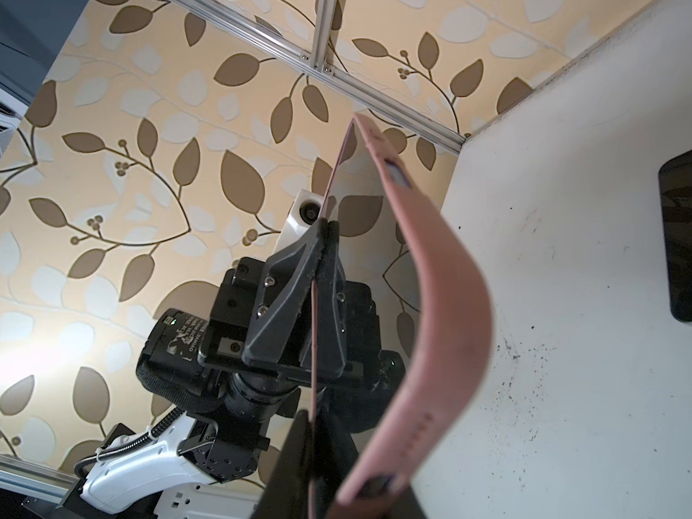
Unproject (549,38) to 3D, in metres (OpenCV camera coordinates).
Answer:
(0.335, -0.342, 0.502)

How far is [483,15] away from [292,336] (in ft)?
1.97

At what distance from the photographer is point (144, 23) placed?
698 millimetres

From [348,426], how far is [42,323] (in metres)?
0.85

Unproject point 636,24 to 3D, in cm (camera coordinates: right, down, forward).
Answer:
(37.7, -28.8, 39.7)

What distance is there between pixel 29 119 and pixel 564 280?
3.367 feet

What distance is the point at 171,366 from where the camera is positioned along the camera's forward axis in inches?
9.22

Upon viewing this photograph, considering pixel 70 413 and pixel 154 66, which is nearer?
pixel 70 413

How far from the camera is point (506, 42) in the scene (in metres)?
0.54

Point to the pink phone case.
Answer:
(451,294)

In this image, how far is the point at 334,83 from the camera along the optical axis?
0.77 meters

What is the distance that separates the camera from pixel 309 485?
75 millimetres

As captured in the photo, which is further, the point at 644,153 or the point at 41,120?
the point at 41,120

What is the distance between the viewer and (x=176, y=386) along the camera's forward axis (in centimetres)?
24.4

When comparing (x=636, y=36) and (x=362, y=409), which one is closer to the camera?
(x=362, y=409)

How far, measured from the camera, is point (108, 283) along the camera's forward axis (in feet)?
2.15

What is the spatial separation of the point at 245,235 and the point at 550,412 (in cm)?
63.9

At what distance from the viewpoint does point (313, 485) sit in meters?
0.08
